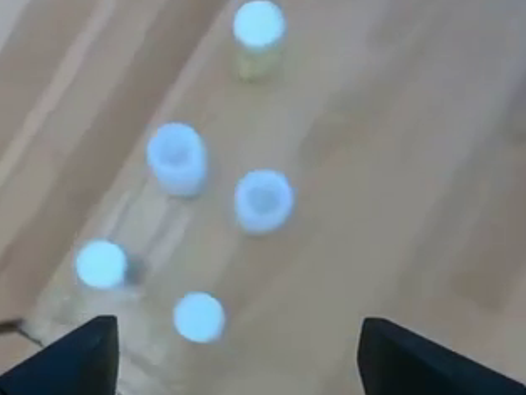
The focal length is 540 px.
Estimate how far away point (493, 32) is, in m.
0.356
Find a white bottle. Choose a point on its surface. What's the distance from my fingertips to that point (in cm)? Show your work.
Where the fingertips would meet: pixel (239, 350), depth ≈ 11.0 cm
White bottle: pixel (175, 144), depth ≈ 30.2 cm
Ahead = object depth − fingertip depth = 30.2 − 11.0 = 19.2 cm
Right of the fingertips ≈ -1.8 cm
Down from the fingertips ≈ -8.1 cm
Total distance = √(ahead² + right² + down²) = √(19.2² + (-1.8)² + (-8.1)²) = 20.9 cm
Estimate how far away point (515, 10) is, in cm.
35.6
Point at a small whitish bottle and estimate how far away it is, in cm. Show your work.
Location: (260, 19)
Edge pixels: (237, 41), (282, 41)
Size in pixels = 282 − 237 = 45 px
Real size ≈ 2.5 cm
Depth = focal length × real size ÷ size in pixels = 540 × 2.5 ÷ 45 = 30.0 cm
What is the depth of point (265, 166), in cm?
36.0
